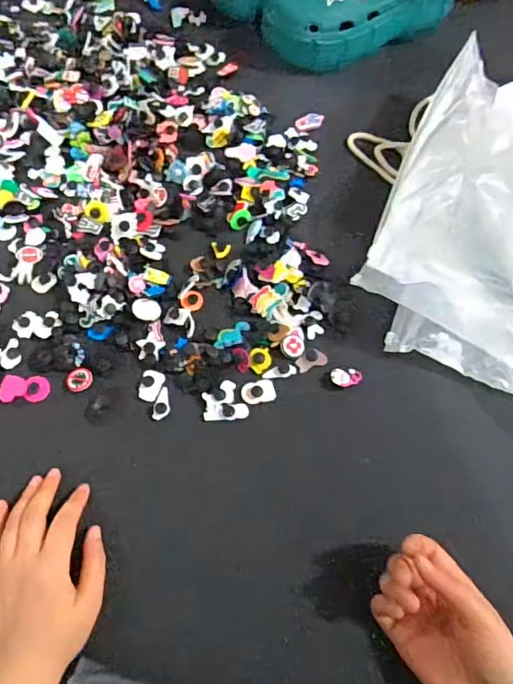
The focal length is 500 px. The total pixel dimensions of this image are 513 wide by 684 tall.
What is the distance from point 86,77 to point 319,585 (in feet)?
2.01

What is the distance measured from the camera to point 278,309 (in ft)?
1.67

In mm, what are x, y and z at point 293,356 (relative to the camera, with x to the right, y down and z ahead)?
(34, 15, 493)

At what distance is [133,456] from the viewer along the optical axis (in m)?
0.45

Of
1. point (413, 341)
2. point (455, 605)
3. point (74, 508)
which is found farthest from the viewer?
point (413, 341)

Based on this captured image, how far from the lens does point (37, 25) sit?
645 mm

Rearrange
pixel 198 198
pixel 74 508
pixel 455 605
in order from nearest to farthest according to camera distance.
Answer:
pixel 455 605 < pixel 74 508 < pixel 198 198

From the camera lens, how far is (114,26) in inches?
26.13

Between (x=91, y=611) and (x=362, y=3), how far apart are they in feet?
2.32

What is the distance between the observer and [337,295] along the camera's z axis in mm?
520

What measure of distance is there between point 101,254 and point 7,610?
13.53 inches

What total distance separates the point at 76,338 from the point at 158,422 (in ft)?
0.38

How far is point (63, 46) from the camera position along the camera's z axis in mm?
642

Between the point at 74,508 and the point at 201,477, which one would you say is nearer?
the point at 74,508

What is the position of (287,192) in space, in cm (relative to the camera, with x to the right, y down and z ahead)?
(3.1, -16.8, 57.5)

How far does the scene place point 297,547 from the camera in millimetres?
436

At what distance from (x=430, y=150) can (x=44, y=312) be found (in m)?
0.40

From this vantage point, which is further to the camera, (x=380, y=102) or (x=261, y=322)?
(x=380, y=102)

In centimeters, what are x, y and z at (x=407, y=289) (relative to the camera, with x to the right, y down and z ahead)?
(14.7, -5.1, 52.0)

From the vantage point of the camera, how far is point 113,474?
0.44 meters

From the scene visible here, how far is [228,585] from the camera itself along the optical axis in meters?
0.43

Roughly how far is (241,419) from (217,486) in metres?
0.07

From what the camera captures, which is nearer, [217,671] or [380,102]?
[217,671]
